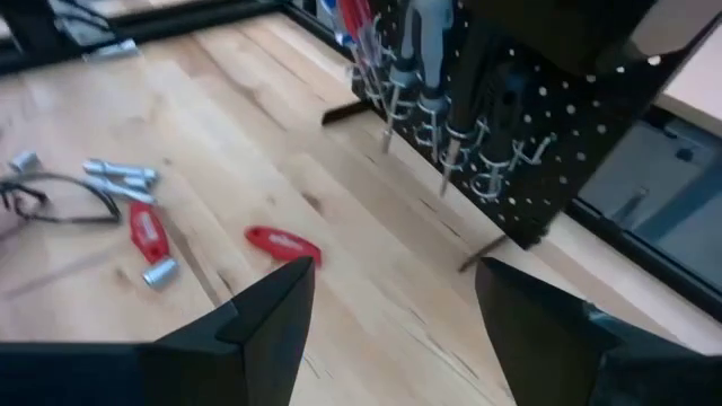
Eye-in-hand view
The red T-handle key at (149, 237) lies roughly 300 mm from the fingertips.
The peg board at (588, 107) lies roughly 228 mm from the fingertips.
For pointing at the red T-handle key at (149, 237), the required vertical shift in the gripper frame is down.
